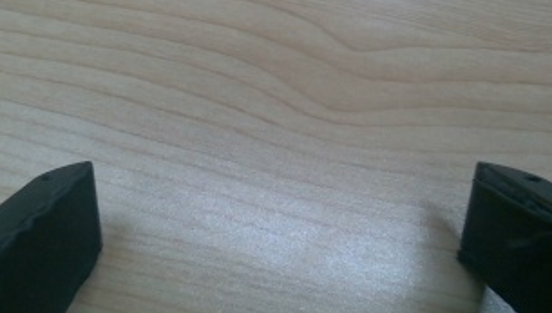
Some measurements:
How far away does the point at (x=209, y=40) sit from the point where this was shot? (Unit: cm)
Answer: That's 12.8 centimeters.
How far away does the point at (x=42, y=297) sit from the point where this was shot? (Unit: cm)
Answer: That's 6.3 centimeters.
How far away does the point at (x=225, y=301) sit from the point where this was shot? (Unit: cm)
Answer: That's 9.2 centimeters.
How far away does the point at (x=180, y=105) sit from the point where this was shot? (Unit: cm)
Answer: That's 11.5 centimeters.
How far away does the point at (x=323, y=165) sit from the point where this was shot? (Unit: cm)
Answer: That's 11.0 centimeters.
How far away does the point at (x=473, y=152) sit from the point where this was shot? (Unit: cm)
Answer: That's 11.5 centimeters.
